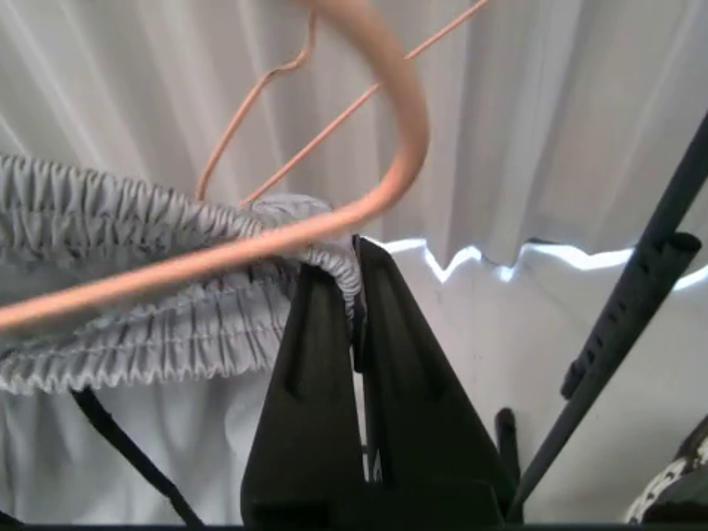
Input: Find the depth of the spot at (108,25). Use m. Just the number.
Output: 1.02
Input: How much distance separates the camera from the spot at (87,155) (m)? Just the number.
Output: 1.32
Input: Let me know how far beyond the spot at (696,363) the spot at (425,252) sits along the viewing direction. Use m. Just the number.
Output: 0.25
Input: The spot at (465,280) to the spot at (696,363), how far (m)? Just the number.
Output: 0.53
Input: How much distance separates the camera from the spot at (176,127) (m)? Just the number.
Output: 1.23
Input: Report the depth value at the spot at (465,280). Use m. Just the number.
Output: 1.30
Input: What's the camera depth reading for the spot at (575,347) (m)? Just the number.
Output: 1.16
